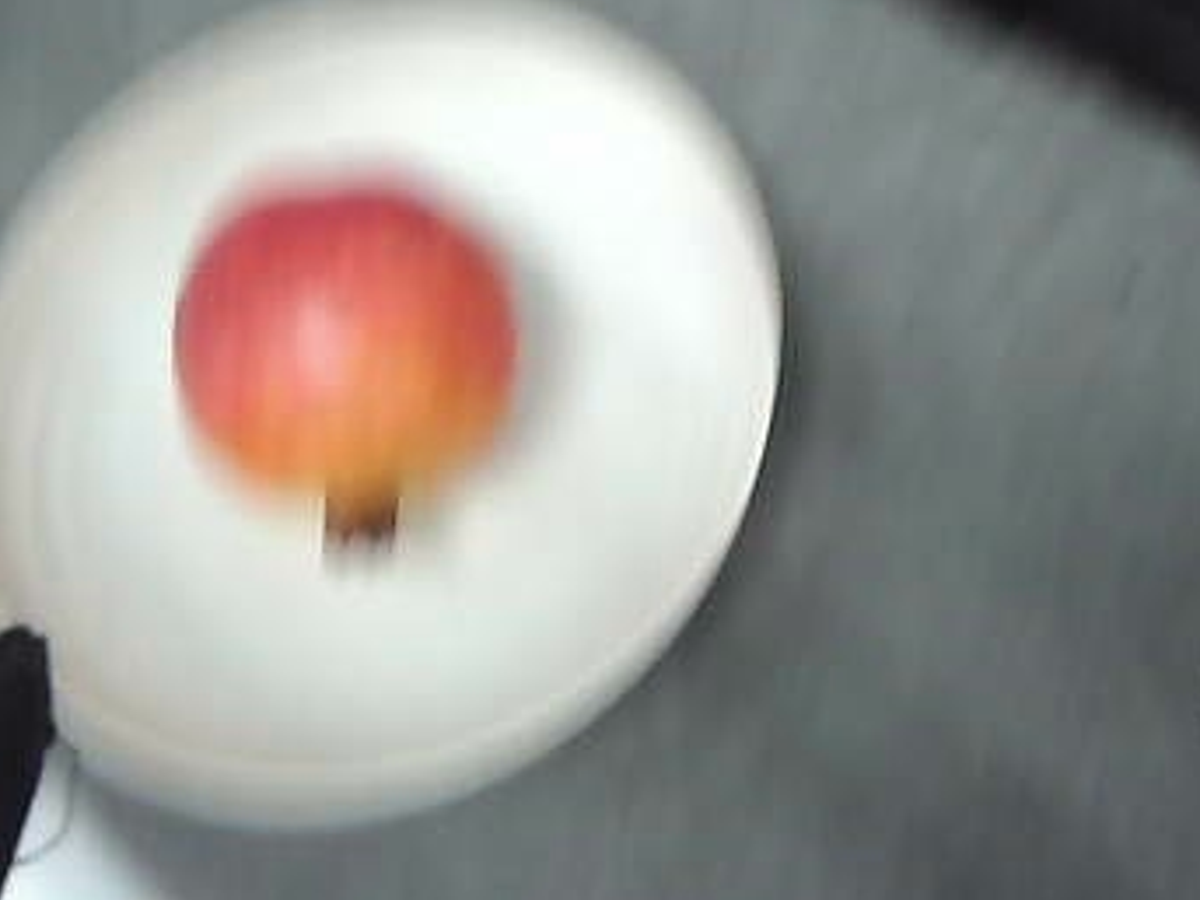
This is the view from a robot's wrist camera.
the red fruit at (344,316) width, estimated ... 7.5 cm.
